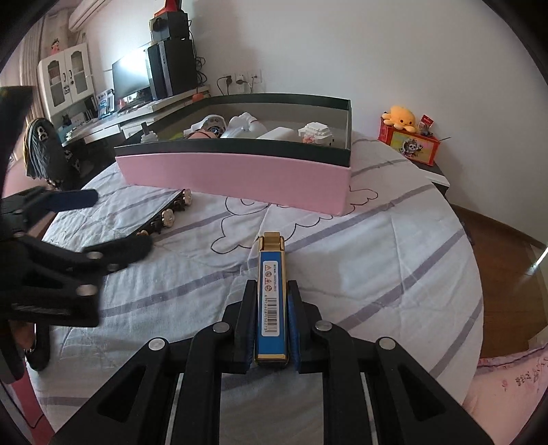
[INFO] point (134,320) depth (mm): 109
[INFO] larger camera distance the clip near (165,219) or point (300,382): clip near (165,219)
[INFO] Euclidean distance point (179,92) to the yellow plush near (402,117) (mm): 1207
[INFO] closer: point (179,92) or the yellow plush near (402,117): yellow plush near (402,117)
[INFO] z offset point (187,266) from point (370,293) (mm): 25
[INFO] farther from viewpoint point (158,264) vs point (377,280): point (158,264)
